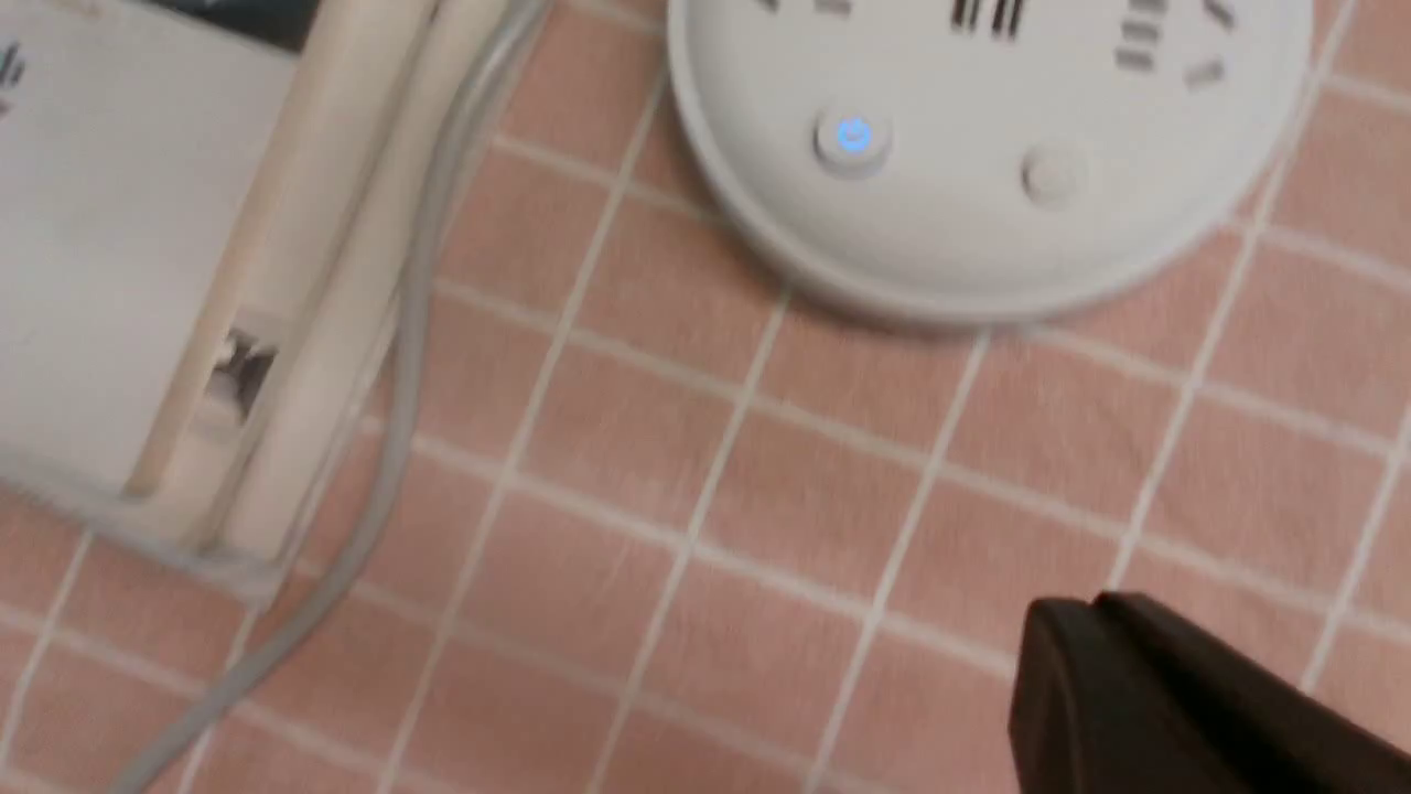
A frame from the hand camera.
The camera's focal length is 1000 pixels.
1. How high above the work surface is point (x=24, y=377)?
Its height is 0.035 m.
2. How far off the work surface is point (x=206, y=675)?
Its height is 0.000 m.
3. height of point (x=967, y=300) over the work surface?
It's 0.025 m up.
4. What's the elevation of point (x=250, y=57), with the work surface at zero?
Its height is 0.034 m.
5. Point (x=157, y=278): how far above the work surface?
It's 0.034 m up.
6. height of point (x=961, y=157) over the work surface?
Its height is 0.028 m.
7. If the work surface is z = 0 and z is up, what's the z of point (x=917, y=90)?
Its height is 0.028 m.
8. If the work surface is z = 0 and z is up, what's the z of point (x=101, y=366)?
It's 0.035 m up.
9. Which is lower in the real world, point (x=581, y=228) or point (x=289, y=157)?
It's point (x=581, y=228).
